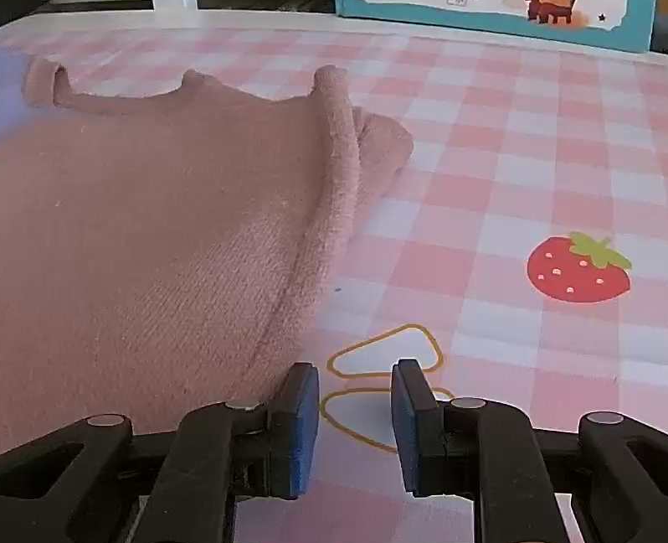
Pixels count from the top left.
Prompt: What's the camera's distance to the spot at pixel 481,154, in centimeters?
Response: 27.9 centimetres

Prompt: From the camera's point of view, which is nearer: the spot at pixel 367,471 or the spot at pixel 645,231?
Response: the spot at pixel 367,471

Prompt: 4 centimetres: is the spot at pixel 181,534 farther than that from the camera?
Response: yes

